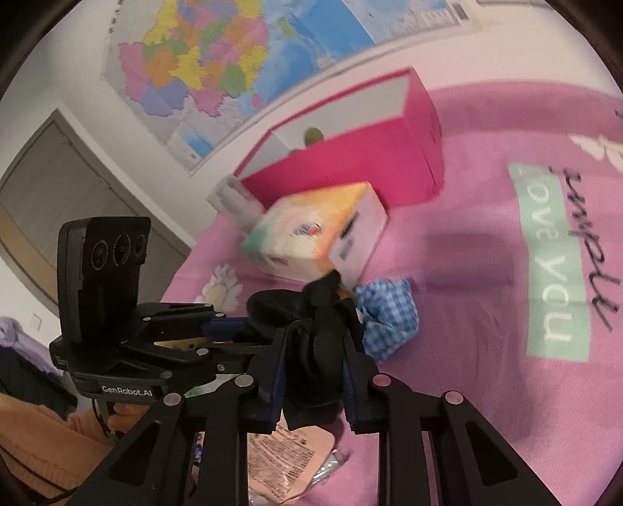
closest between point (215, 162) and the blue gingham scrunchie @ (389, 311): blue gingham scrunchie @ (389, 311)
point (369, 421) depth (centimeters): 6.2
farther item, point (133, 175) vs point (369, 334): point (133, 175)
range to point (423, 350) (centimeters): 13.3
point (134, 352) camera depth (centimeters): 10.2
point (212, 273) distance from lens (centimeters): 39.5
